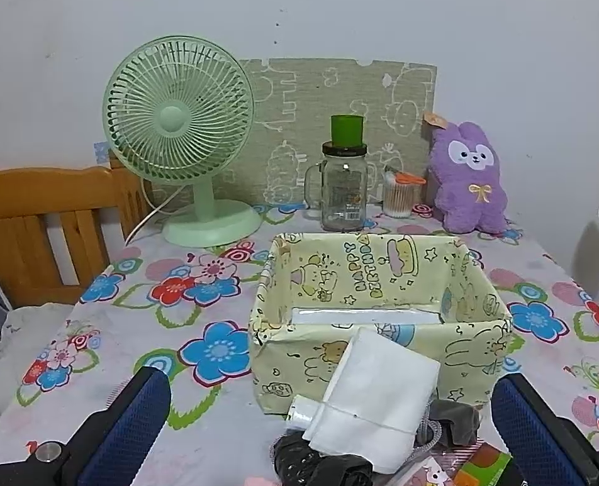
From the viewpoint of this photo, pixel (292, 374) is 0.271 m away.
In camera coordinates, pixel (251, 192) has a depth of 0.762 m.
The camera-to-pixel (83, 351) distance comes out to 0.373 m.
